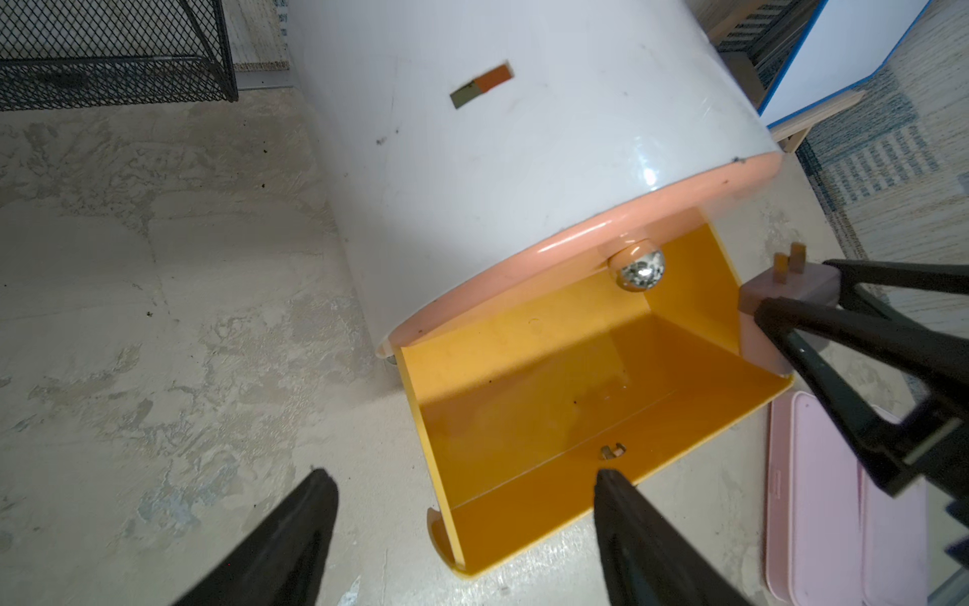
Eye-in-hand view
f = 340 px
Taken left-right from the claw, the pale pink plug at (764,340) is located 6 inches to the right.
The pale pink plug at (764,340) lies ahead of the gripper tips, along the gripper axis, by 4 inches.
